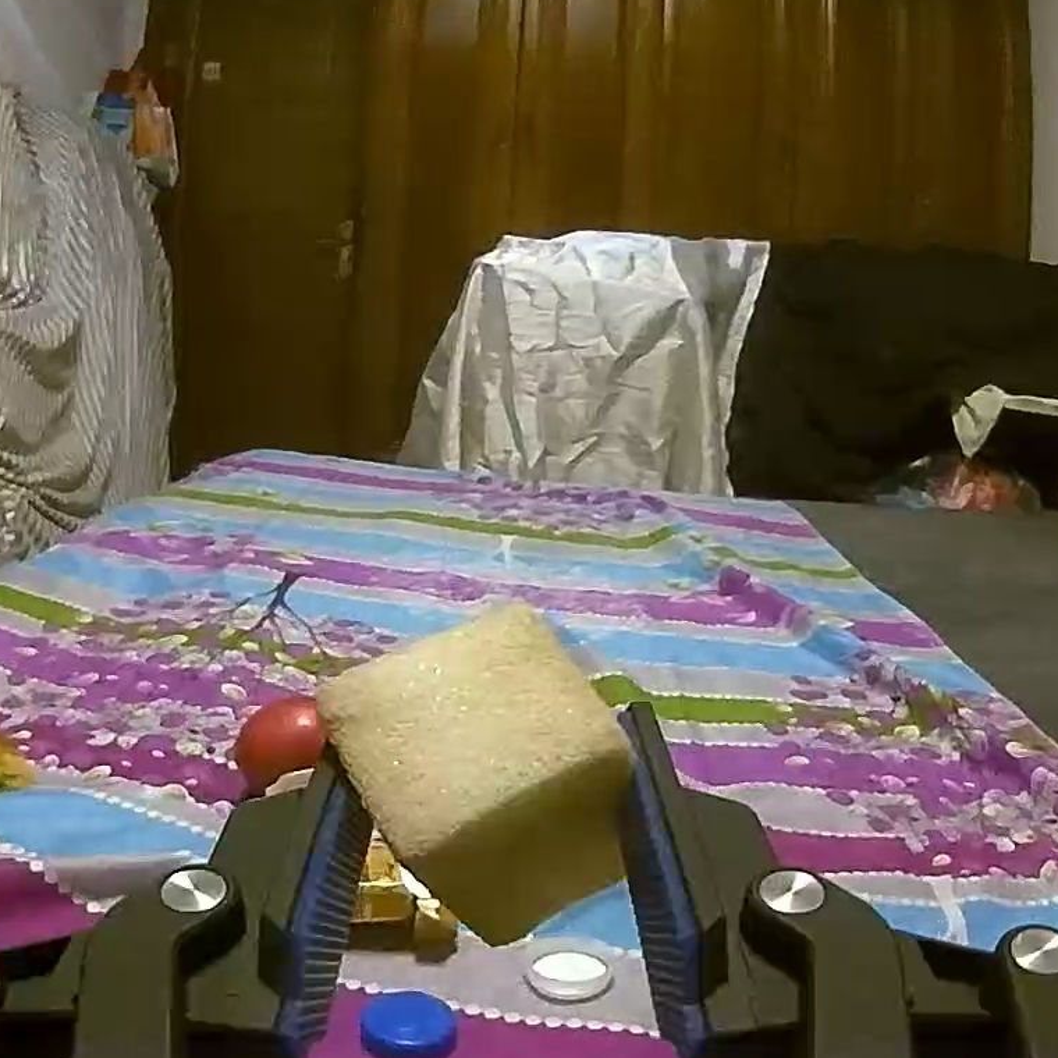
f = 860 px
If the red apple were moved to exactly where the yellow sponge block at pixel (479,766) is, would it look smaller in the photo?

No.

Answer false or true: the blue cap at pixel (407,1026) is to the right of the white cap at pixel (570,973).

False.

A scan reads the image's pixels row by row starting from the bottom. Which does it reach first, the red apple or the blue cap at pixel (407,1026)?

The blue cap.

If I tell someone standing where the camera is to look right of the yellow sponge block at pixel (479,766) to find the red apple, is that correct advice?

No.

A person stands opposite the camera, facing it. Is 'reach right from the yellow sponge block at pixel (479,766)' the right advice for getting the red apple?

Yes.

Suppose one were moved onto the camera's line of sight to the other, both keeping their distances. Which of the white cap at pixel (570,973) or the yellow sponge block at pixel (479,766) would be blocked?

The white cap.

